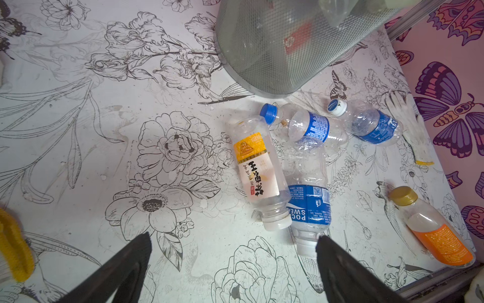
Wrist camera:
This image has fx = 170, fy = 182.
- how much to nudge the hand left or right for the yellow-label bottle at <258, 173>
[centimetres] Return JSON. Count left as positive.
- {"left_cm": -3.4}
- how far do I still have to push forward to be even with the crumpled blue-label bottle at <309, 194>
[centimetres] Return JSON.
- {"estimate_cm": 12.7}
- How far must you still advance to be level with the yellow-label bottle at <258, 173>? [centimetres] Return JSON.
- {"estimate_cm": 14.1}
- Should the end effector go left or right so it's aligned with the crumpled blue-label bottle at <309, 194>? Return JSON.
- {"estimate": "right"}
